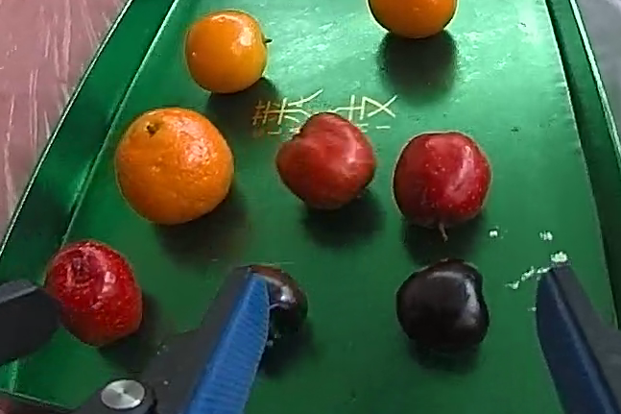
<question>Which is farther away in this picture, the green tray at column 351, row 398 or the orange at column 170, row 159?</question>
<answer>Of the green tray at column 351, row 398 and the orange at column 170, row 159, the more distant from the viewpoint is the orange.</answer>
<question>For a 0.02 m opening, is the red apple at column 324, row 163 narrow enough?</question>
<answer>No</answer>
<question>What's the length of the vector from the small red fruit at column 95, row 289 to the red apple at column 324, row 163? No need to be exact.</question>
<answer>The red apple at column 324, row 163 lies at a distance from the small red fruit at column 95, row 289 of about 9 cm.</answer>
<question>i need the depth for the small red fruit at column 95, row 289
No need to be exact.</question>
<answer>Seen from the camera, the small red fruit at column 95, row 289 lies at a depth of 17 cm.</answer>
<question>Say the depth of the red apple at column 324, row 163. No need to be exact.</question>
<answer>In this image, the depth of the red apple at column 324, row 163 is roughly 20 cm.</answer>
